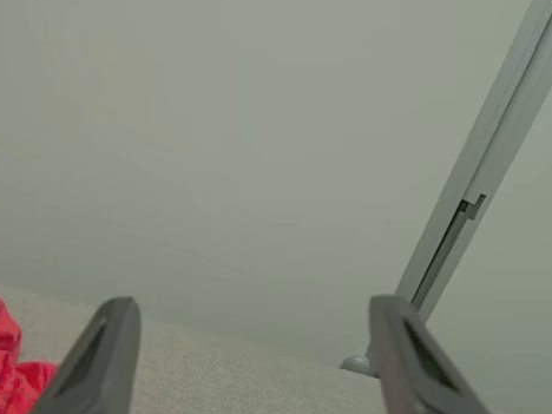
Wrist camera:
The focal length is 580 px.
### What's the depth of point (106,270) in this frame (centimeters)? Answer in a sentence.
Point (106,270) appears at a camera distance of 70.8cm.

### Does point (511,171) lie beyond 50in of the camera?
No

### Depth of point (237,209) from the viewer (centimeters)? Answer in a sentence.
The range from the camera to point (237,209) is 70.1cm.

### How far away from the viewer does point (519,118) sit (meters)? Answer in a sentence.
The depth of point (519,118) is 0.710m.

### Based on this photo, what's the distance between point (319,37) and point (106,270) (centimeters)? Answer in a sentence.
Going straight from point (319,37) to point (106,270) covers 37.0cm.

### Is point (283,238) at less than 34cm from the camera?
No

